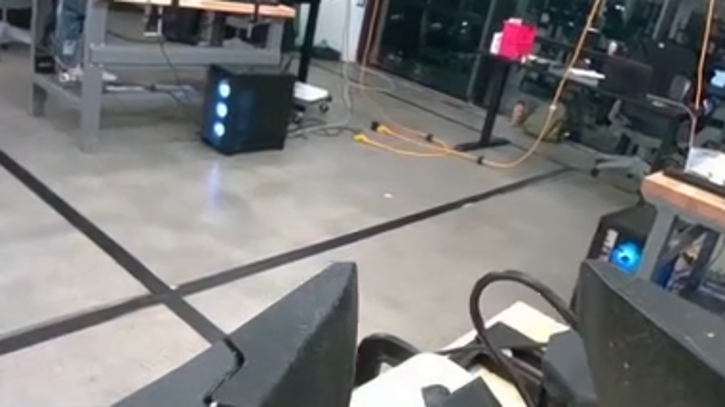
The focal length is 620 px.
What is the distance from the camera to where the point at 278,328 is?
0.259ft

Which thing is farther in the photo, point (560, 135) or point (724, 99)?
point (560, 135)

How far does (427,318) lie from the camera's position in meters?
2.465

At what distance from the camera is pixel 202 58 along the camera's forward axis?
3.613 metres

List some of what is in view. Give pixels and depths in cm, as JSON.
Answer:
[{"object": "floor", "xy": [21, 255], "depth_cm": 238.7}]

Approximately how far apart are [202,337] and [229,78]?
182.2 centimetres

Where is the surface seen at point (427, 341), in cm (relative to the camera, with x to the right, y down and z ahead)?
(24.9, 51.7, 232.2)

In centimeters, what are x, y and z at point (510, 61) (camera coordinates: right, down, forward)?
(111.7, -106.3, 450.6)

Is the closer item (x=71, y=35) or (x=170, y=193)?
(x=170, y=193)

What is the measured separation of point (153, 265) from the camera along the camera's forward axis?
2.471 meters

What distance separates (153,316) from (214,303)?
21.4 centimetres

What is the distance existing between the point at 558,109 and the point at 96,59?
345.0cm

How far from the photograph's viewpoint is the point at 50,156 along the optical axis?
3.220 m

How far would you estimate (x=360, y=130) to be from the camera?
4.689 meters

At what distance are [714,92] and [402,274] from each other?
310.3 cm

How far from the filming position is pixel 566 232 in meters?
3.582

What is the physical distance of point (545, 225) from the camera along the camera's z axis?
362.4 centimetres
